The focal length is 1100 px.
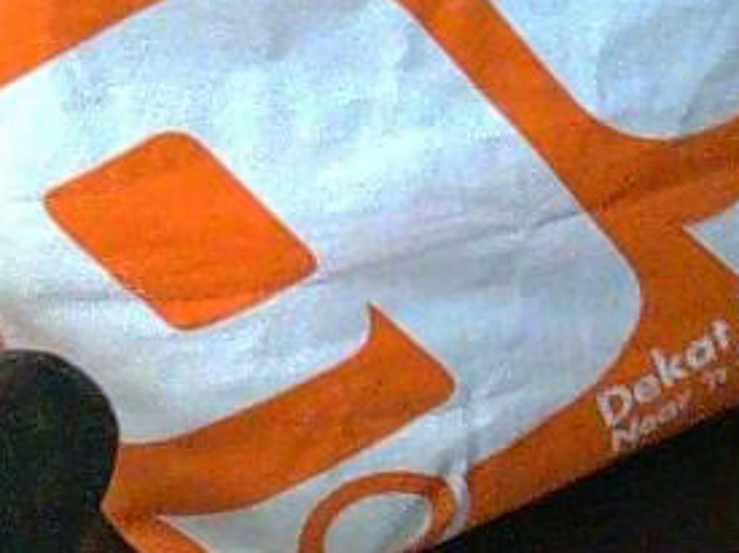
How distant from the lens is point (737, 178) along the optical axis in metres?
0.358

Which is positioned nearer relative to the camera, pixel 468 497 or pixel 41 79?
pixel 41 79

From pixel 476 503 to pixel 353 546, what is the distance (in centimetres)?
4.6

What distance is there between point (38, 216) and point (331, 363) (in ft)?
0.314

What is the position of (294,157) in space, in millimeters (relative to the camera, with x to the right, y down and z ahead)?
(-21, -32, 303)

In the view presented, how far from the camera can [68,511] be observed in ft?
0.297

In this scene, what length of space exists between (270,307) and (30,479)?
0.235 metres

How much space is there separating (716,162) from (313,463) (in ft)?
0.523

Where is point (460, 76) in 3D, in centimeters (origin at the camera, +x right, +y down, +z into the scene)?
(2.5, -5.5, 30.4)

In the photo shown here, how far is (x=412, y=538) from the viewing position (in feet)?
1.229

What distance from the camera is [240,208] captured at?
1.003 feet

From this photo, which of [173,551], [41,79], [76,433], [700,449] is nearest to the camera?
[76,433]

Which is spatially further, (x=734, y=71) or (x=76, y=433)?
(x=734, y=71)

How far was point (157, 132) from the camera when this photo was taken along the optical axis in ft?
0.972

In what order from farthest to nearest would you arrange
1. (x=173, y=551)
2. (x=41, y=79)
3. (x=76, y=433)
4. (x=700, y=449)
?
(x=700, y=449) → (x=173, y=551) → (x=41, y=79) → (x=76, y=433)

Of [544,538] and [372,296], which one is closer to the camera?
[372,296]

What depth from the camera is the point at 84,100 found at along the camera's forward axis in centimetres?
29.2

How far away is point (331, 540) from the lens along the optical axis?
14.19 inches

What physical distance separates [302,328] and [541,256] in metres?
0.077

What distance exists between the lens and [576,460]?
0.387 metres

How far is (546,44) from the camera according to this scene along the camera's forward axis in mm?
307

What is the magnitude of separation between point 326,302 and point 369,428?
0.158 ft

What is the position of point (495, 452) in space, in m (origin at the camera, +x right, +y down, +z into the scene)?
(0.043, 0.060, 0.366)
